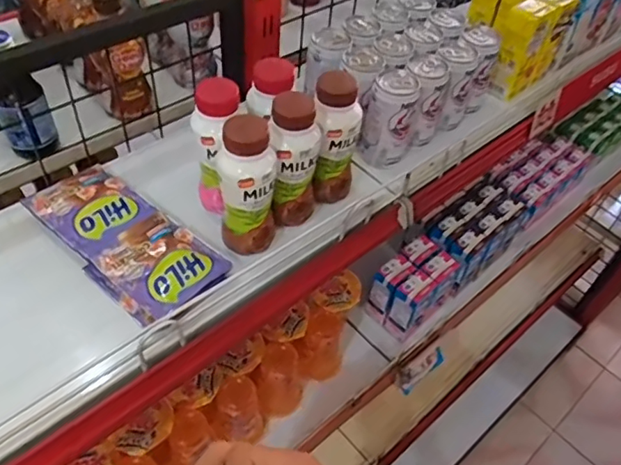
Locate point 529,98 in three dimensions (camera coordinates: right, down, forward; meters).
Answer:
(0.302, -0.185, 0.771)

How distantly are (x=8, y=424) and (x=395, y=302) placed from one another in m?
0.512

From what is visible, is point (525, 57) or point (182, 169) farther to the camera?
point (525, 57)

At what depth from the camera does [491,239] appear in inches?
33.75

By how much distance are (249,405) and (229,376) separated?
4.7 cm

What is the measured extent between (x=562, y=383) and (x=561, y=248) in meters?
0.473

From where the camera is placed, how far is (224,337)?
1.978 ft

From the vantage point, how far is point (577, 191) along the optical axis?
1039mm

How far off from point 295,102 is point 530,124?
15.72 inches

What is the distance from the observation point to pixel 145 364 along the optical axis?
47.1 centimetres

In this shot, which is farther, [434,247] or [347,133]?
[434,247]

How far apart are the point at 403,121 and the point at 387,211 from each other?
0.334 feet

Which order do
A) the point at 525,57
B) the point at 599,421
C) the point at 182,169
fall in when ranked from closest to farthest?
the point at 182,169 → the point at 525,57 → the point at 599,421

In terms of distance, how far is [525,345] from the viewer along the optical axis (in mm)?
1658

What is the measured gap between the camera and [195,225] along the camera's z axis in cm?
60.1

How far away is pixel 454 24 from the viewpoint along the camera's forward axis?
2.269 ft

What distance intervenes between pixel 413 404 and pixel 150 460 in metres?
0.675

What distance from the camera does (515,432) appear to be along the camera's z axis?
5.129ft

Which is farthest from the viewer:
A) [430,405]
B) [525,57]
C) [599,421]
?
[599,421]

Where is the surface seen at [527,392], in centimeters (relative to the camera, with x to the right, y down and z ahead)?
(62.9, 46.3, 161.9)

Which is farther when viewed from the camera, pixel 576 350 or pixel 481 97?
pixel 576 350

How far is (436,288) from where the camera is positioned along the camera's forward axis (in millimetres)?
812

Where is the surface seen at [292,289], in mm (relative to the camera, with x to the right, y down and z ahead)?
(-20, 64, 627)
